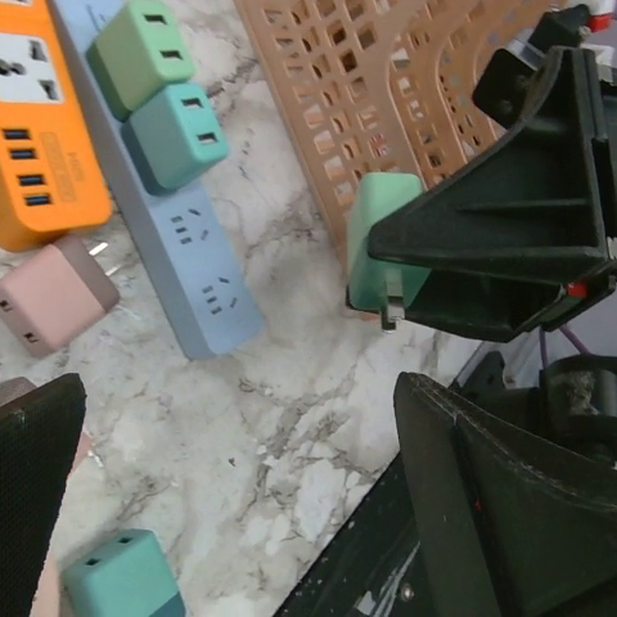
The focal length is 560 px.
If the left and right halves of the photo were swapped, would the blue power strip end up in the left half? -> no
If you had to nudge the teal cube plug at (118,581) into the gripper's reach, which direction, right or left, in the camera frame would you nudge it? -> right
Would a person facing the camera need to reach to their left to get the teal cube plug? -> no
